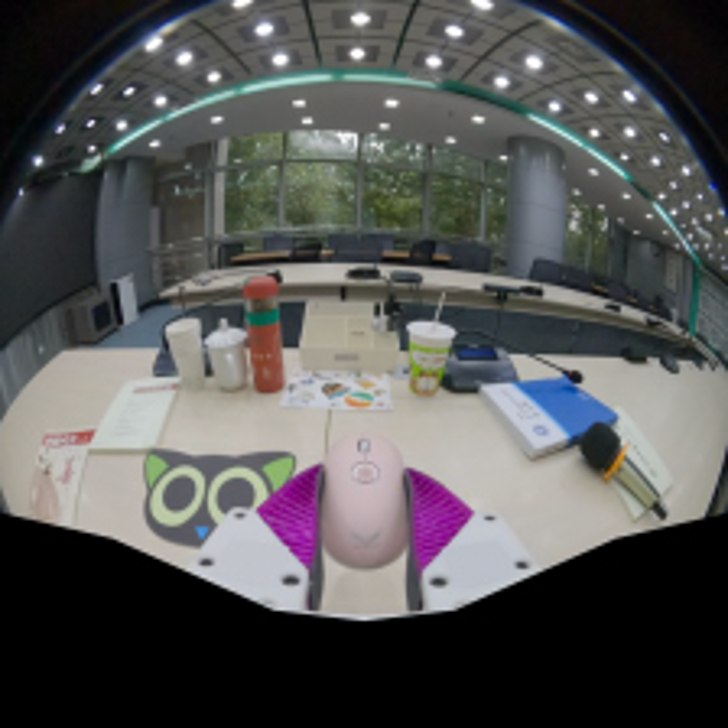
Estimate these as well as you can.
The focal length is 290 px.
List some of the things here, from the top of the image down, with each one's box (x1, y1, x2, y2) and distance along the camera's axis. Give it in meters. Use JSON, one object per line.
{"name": "red thermos bottle", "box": [244, 276, 286, 393], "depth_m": 0.493}
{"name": "beige box", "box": [299, 299, 400, 374], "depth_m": 0.653}
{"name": "white lidded mug", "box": [205, 318, 247, 390], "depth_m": 0.491}
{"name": "white paper cup", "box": [166, 318, 205, 390], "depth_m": 0.475}
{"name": "white paper cup", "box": [406, 322, 455, 396], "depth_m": 0.491}
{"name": "sticker sheet", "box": [280, 370, 393, 413], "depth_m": 0.563}
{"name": "blue book", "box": [481, 377, 618, 458], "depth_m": 0.444}
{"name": "cat face mouse pad", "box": [143, 448, 296, 546], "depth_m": 0.296}

